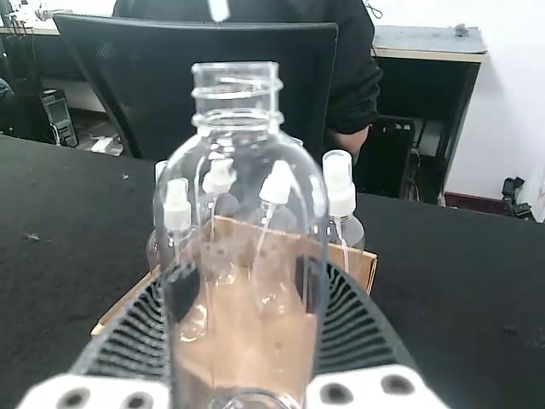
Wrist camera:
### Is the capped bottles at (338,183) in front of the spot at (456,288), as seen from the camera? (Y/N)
Y

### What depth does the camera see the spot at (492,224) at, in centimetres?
Roughly 39.9 cm from the viewpoint.

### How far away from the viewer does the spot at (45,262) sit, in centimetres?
It's 36.5 cm away.

